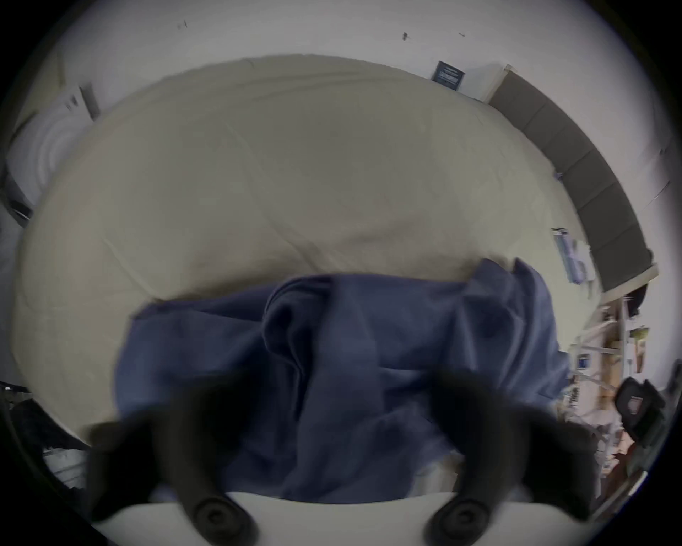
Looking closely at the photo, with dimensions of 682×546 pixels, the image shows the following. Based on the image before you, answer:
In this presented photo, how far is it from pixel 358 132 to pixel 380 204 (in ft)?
0.355

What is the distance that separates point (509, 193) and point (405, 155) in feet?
1.267

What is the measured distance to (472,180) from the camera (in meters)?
0.287

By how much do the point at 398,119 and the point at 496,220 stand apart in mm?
241

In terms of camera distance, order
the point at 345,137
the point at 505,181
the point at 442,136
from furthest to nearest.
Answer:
the point at 505,181 > the point at 442,136 > the point at 345,137

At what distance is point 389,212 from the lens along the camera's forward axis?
0.603 ft

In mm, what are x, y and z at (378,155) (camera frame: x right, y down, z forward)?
(43, -134, 202)

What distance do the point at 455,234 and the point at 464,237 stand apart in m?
0.019

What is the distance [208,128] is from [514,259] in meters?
0.490

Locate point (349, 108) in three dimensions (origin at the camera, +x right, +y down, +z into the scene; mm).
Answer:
(12, -230, 220)

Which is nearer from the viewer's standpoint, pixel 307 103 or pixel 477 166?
pixel 307 103

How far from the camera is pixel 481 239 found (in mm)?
237

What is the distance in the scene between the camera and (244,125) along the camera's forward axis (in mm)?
163

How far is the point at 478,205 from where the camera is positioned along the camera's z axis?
0.264 metres

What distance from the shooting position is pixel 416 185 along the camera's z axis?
0.689 feet

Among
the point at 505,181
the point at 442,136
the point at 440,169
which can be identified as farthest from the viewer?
the point at 505,181

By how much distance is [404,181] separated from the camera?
0.204 metres

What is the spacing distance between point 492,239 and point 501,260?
3.6 cm

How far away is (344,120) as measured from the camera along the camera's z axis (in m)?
0.205

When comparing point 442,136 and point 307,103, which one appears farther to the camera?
point 442,136

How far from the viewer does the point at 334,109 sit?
0.679 feet

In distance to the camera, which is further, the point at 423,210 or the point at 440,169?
the point at 440,169

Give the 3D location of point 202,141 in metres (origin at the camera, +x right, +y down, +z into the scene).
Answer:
(-0.147, -0.140, 0.150)
